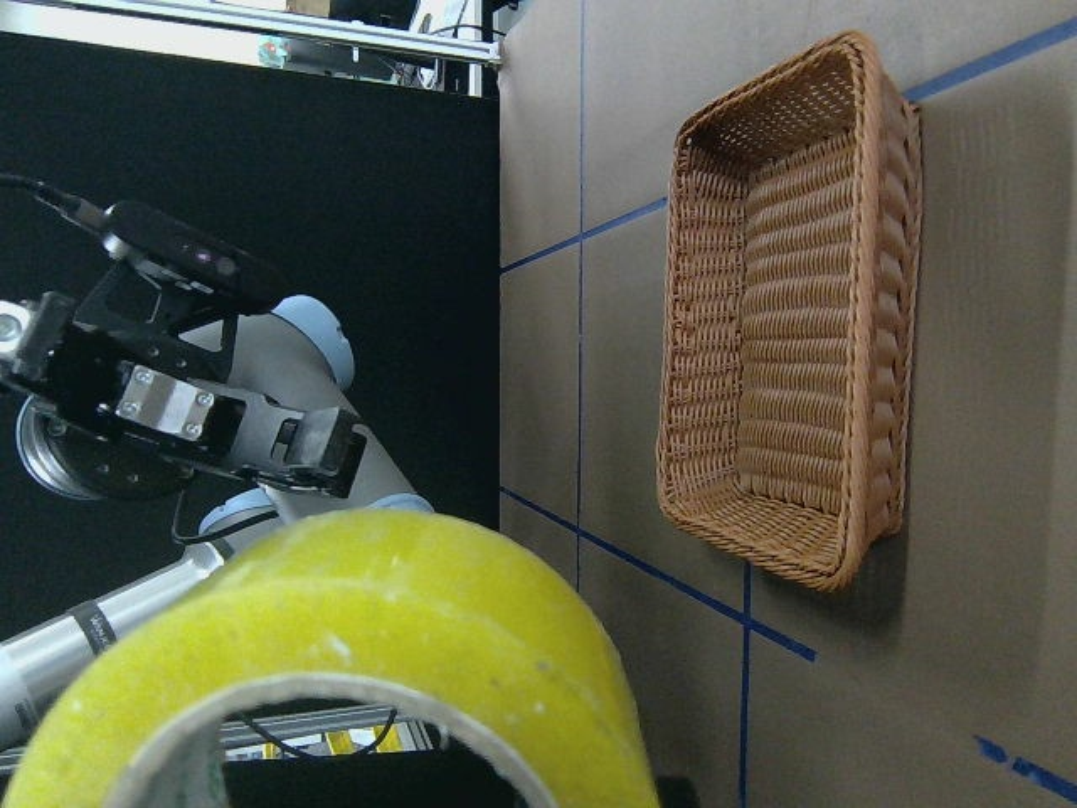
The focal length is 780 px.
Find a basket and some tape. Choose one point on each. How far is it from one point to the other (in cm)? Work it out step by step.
Basket: at (795, 186), depth ≈ 60.1 cm
Tape: at (421, 613), depth ≈ 9.7 cm
Difference in the image plane ≈ 28.6 cm
Depth difference = 60.1 - 9.7 = 50.4 cm
Distance = √(difference in the image plane² + depth difference²) = √(28.6² + 50.4²) = 57.9 cm
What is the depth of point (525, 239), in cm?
128.9
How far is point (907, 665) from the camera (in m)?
0.511
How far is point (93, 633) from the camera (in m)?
0.597
